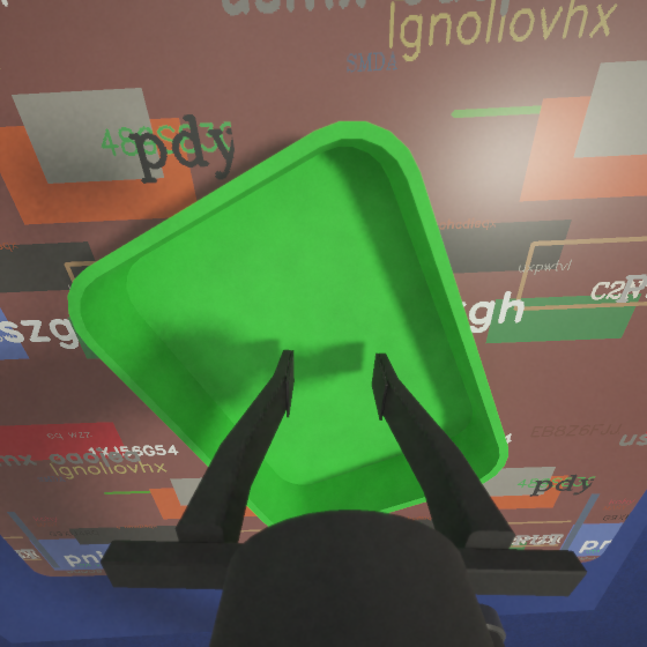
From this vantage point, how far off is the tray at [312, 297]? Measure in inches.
~6.9 in
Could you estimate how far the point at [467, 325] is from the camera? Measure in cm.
~14.2 cm
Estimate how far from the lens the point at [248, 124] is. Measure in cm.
~13.9 cm
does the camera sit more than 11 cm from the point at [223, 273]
yes
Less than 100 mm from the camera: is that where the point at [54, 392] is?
no
